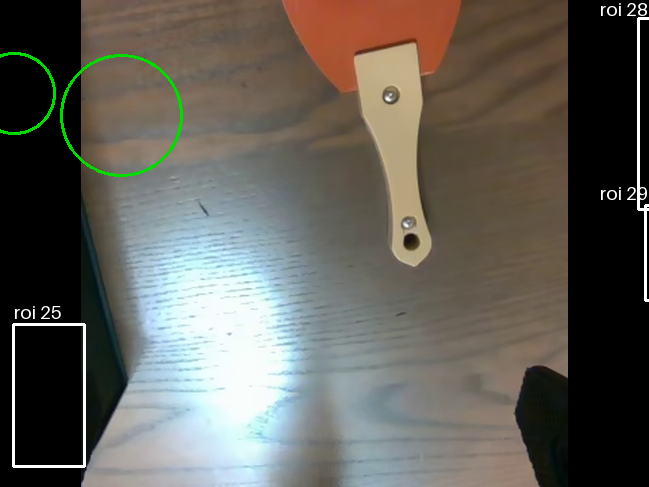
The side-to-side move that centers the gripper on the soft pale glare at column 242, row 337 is 1.8 inches left.
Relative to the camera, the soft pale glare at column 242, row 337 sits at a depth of 12.2 inches.
